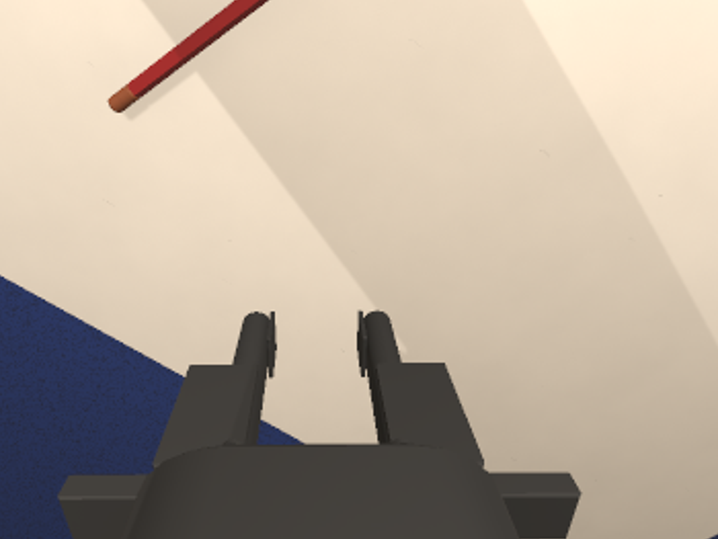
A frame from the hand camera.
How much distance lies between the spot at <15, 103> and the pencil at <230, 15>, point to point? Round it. 12 cm
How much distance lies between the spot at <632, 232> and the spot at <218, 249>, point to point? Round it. 24 cm
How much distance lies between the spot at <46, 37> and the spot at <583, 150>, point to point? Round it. 27 cm
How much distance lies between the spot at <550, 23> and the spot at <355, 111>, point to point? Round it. 10 cm
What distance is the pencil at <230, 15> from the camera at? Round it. 19 cm
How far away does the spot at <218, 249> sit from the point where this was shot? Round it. 26 cm
